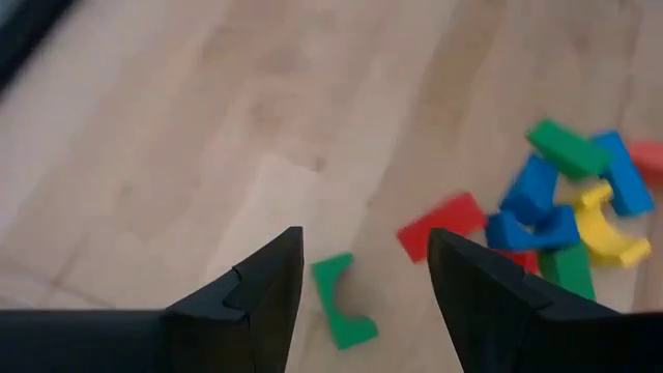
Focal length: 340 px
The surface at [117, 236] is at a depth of 24.7 cm.
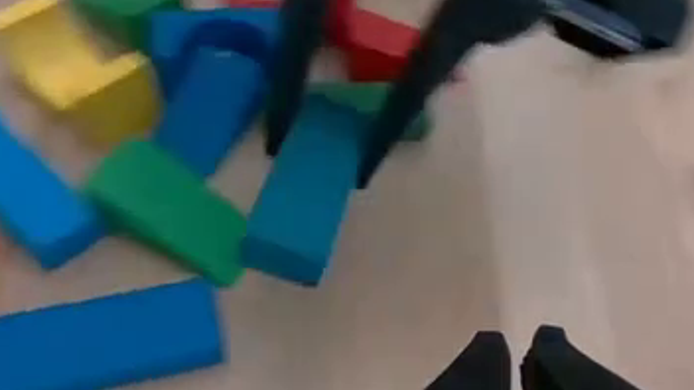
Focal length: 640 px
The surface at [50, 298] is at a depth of 24.8 cm.
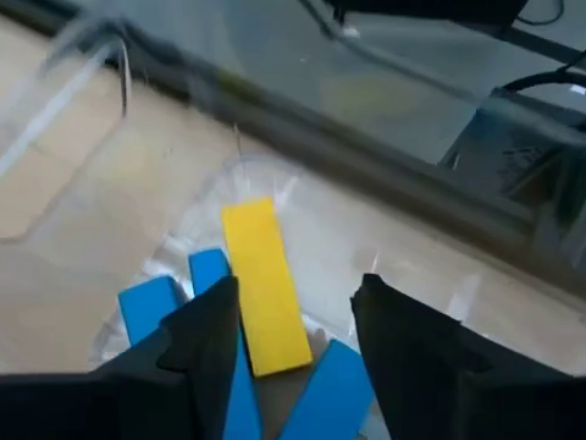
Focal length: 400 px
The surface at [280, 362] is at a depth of 15.6 cm.
